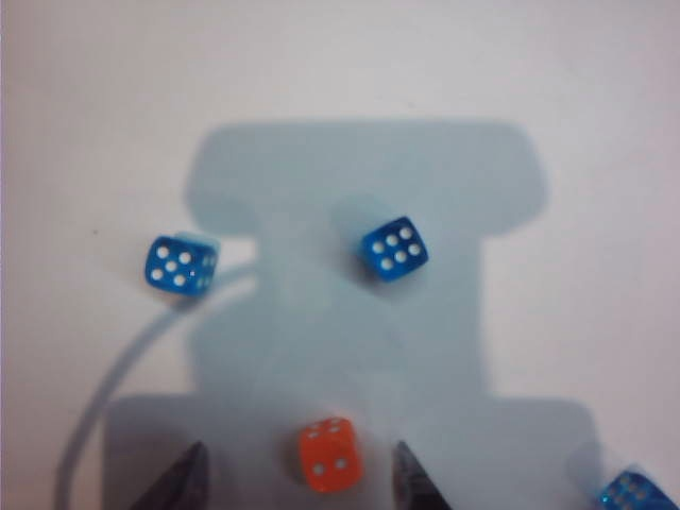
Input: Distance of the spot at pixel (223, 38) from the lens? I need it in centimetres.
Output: 12 cm
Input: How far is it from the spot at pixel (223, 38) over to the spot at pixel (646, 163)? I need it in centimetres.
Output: 10 cm
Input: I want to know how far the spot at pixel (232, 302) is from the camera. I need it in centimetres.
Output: 12 cm
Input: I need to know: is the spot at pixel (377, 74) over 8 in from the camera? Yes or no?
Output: no
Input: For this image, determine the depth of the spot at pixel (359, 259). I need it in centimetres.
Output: 11 cm
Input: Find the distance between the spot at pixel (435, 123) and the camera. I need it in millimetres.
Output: 114 mm
